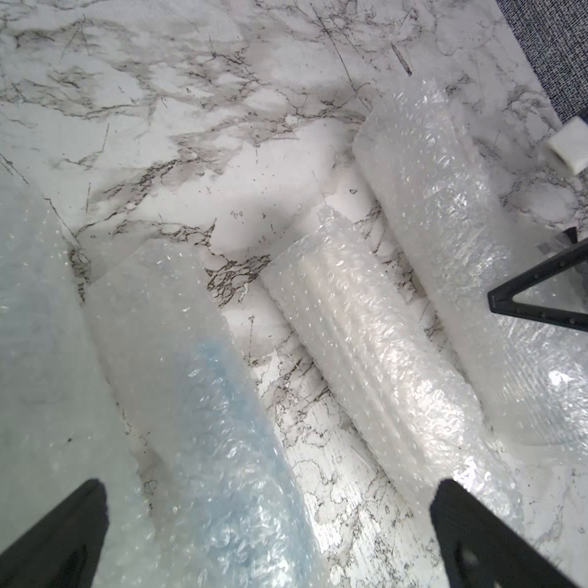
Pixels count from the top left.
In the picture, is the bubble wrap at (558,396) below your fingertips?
No
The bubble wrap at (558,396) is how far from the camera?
9 in
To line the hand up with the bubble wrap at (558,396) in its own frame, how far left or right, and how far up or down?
Right 8 in / down 3 in
